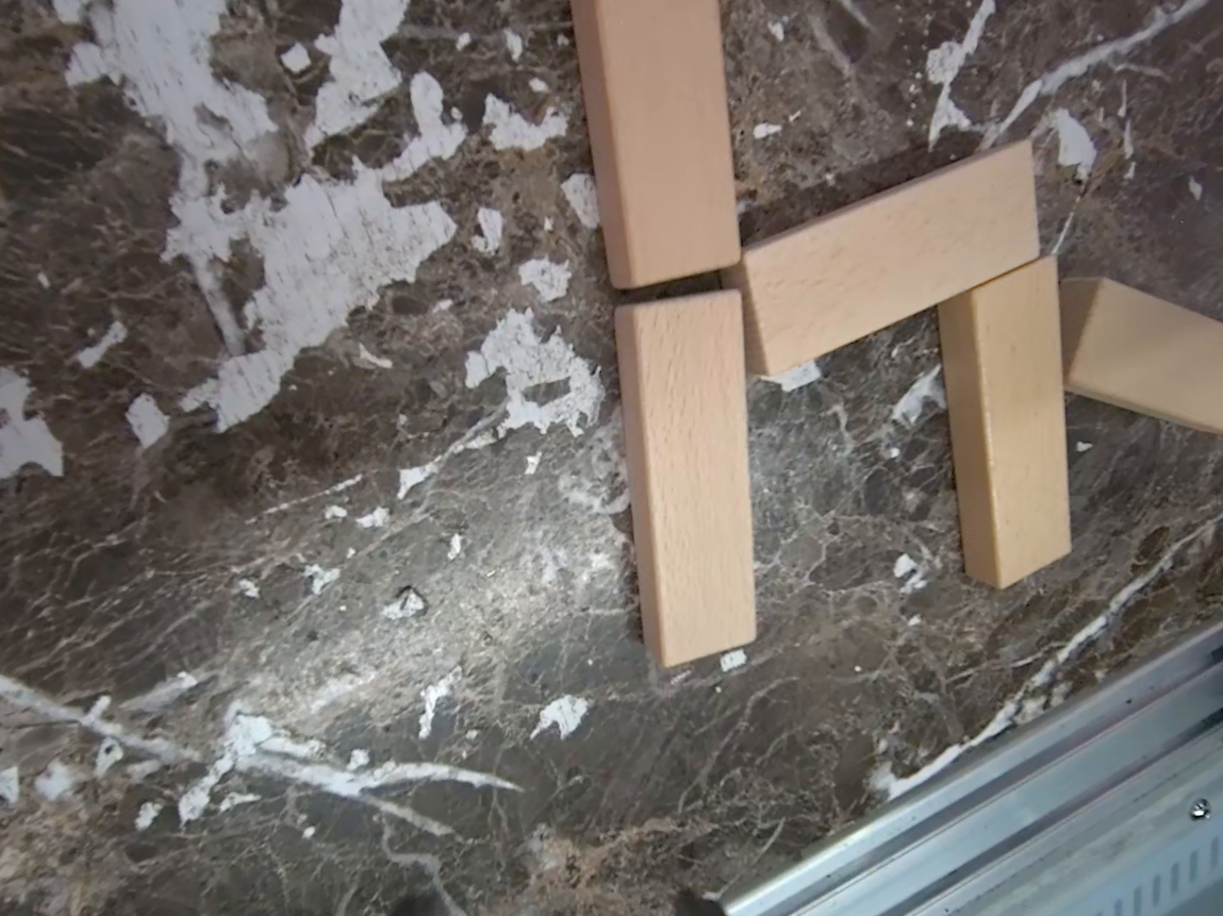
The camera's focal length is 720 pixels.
- Is the block at (x=833, y=280) more than 6 cm in width?
[A] No
[B] Yes
- A
- Checking: how far is the block at (x=833, y=280) from my camera right now?
[A] 18 cm
[B] 29 cm
[C] 48 cm
- A
